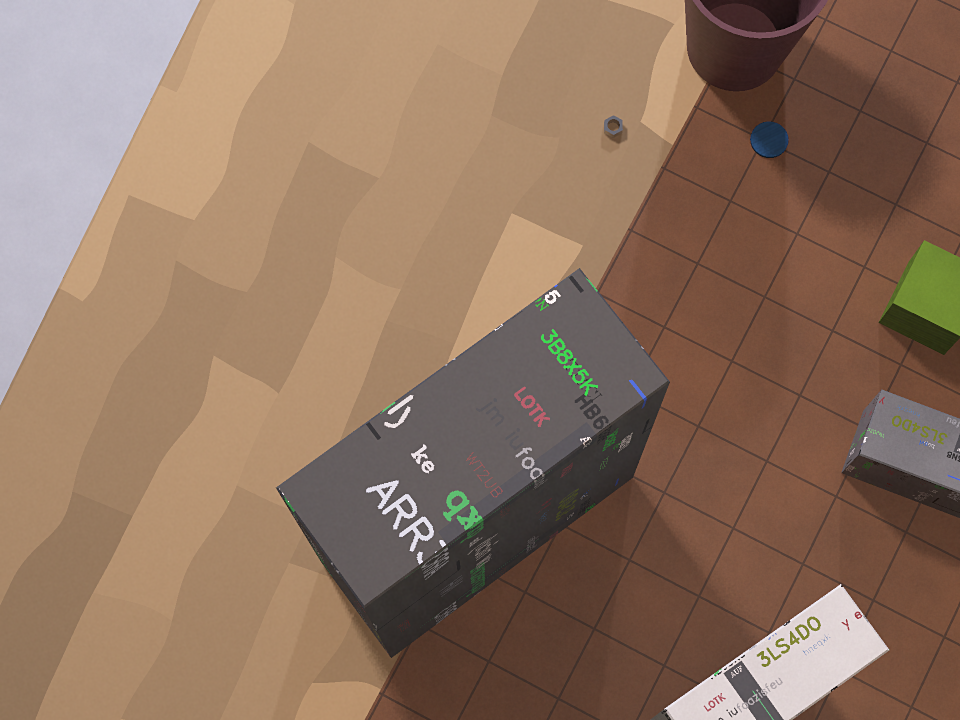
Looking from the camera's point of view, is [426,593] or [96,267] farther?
[96,267]

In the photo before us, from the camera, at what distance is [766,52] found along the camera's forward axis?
3.103 feet

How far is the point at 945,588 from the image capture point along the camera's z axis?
37.38 inches

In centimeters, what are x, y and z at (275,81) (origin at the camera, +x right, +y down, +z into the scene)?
(-10.9, -14.9, 102.0)

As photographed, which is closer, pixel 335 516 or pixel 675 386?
pixel 335 516

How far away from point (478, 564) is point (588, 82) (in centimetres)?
29.6

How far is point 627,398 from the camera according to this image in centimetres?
76.0

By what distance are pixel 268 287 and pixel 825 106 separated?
1.017 feet

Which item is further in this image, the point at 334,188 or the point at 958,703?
the point at 334,188

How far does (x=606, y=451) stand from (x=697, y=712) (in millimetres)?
120

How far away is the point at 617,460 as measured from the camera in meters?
0.864

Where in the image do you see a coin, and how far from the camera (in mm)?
(769,139), 1006 mm

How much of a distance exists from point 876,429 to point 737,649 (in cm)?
12.9

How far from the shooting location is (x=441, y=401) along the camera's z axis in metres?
0.760

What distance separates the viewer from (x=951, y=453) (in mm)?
917

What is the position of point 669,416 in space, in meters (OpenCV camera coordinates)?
(0.097, 0.029, 0.972)

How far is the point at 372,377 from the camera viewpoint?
97.9 cm

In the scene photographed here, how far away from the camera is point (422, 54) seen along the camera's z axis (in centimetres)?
102.3
